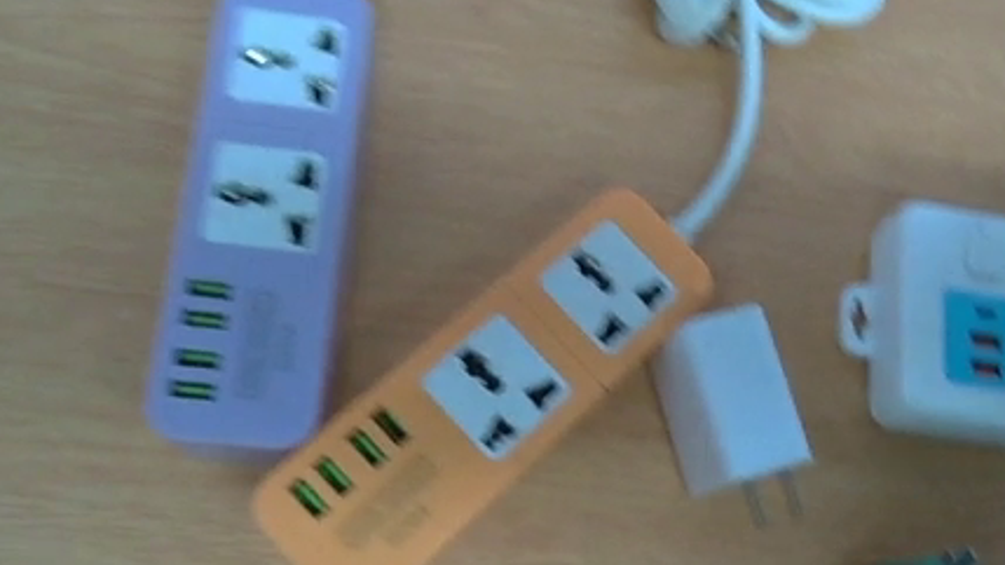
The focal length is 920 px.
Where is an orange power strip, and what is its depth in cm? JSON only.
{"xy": [422, 451], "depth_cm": 27.1}
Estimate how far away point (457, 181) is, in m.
0.33
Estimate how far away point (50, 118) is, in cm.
31.0
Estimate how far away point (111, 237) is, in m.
0.30
